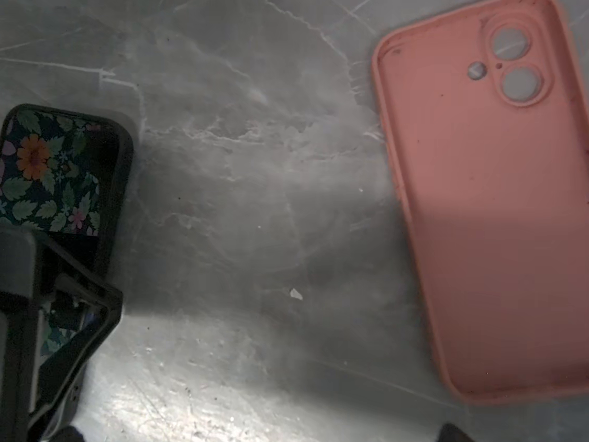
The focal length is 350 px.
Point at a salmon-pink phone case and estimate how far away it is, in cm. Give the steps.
Pixel: (538, 326)
Opposite edges: (456, 10), (555, 395)
Size in pixels = √((555 − 456)² + (395 − 10)²) = 398 px
True size ≈ 15.4 cm
Depth = focal length × true size / size in pixels = 350 × 15.4 / 398 = 13.5 cm
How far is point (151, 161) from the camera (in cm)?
18.0
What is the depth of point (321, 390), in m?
0.16
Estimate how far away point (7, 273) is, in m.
0.10
